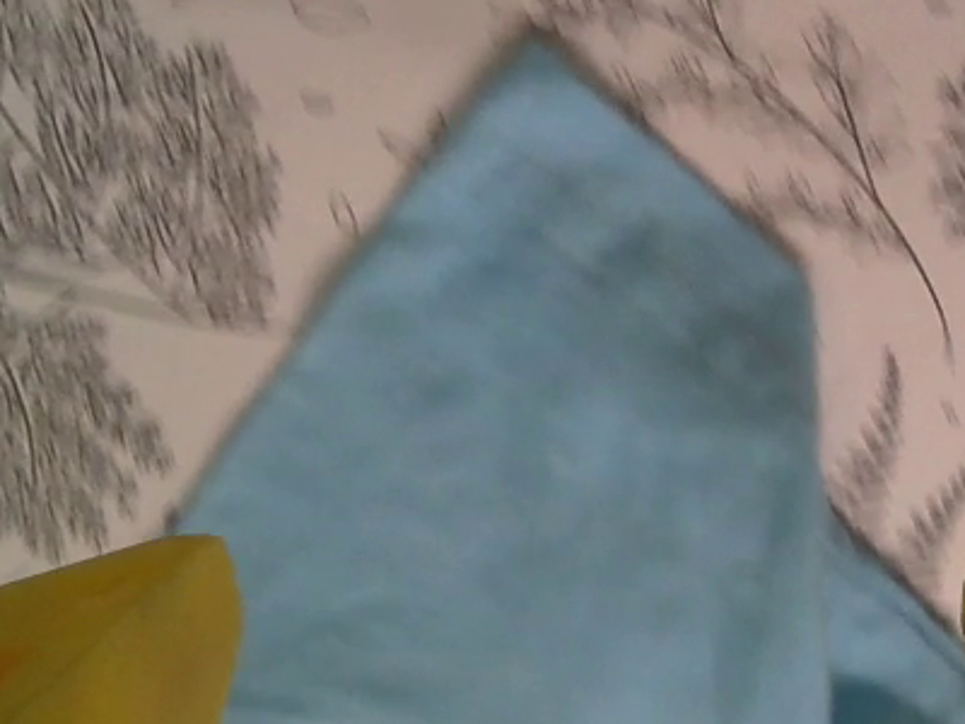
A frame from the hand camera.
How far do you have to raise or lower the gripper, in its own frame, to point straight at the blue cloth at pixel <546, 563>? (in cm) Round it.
down: 6
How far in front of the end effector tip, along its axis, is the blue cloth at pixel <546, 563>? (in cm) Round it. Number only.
6
